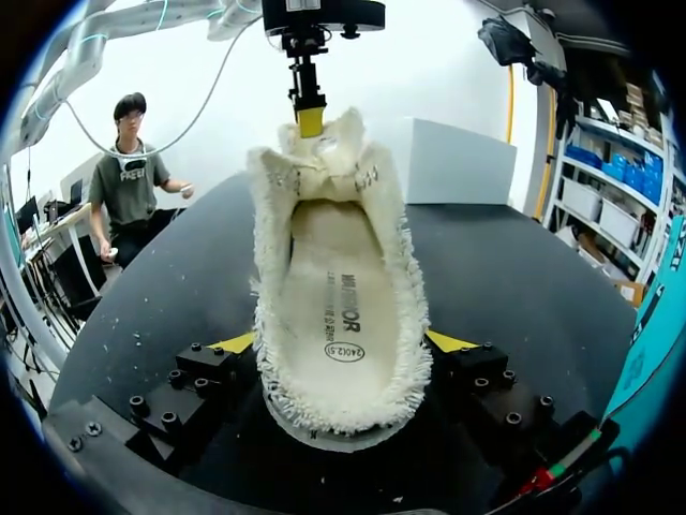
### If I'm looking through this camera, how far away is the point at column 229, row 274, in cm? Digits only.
18.0

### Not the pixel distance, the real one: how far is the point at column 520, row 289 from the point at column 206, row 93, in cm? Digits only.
180.8

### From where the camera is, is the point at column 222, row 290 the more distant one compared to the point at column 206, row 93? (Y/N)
N

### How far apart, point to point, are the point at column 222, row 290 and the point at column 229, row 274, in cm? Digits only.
2.2

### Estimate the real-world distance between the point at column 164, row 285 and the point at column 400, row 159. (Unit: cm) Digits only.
36.4

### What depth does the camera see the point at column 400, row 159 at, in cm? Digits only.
34.0

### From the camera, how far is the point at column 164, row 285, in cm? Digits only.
15.9

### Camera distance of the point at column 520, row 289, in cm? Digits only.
16.4

